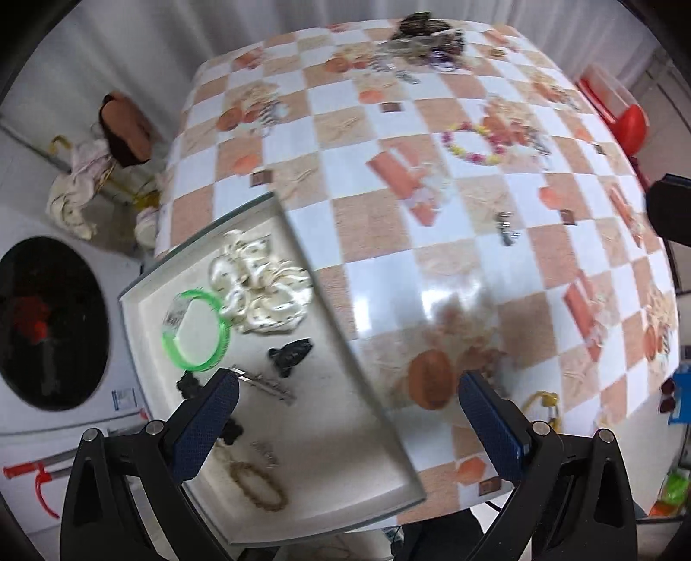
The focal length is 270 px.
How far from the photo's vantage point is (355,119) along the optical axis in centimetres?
26.3

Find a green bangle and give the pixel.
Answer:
(197, 332)

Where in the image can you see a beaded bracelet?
[259, 486]

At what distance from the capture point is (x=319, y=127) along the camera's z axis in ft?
0.869

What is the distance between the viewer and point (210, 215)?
0.253m

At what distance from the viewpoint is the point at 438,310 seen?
8.69 inches

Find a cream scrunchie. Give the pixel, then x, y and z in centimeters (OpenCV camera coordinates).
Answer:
(264, 289), at (-6.7, -0.4, 20.4)

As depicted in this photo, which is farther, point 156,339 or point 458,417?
point 156,339

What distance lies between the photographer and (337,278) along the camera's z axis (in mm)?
233

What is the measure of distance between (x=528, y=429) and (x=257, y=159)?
0.322 metres

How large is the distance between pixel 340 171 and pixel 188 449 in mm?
261

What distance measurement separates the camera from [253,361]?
21.9 cm

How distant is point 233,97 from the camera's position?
29.1 centimetres

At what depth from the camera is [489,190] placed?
0.235 meters

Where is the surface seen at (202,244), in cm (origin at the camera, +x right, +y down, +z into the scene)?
(-14.0, -4.8, 22.5)

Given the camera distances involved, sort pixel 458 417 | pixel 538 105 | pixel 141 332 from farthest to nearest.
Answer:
pixel 538 105 > pixel 141 332 > pixel 458 417

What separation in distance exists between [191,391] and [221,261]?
5.07 inches

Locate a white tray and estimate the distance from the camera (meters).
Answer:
(376,432), 0.204 meters

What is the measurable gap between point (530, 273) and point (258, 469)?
12.73 inches

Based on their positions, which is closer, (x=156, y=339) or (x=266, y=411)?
(x=266, y=411)

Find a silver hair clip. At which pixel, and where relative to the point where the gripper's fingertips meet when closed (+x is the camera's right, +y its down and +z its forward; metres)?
[266,384], offset (-0.071, 0.043, 0.083)

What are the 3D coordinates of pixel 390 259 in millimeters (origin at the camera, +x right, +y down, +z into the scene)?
(37, -31, 232)
